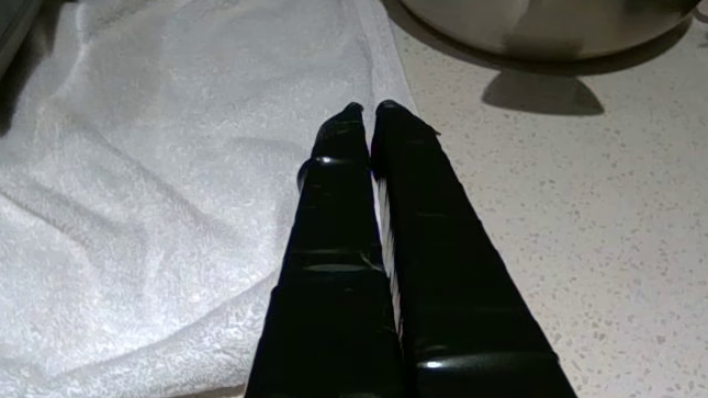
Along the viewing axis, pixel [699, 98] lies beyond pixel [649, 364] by 12cm.
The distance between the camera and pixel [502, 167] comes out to 41cm.
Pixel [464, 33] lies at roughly 46cm from the camera.
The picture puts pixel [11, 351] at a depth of 32cm.
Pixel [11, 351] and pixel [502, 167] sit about 27cm from each other.
